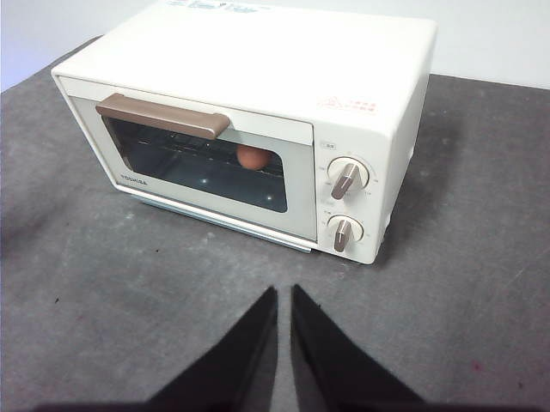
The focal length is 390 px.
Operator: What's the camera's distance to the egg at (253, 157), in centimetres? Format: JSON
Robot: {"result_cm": 40.6}
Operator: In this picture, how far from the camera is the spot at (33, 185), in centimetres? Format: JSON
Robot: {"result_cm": 59.5}
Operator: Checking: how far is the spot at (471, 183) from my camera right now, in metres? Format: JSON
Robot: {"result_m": 0.521}
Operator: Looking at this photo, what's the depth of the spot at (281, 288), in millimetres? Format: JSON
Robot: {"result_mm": 437}
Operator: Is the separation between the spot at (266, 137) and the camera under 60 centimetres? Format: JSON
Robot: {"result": true}
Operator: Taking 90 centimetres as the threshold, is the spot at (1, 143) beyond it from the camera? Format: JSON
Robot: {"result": false}
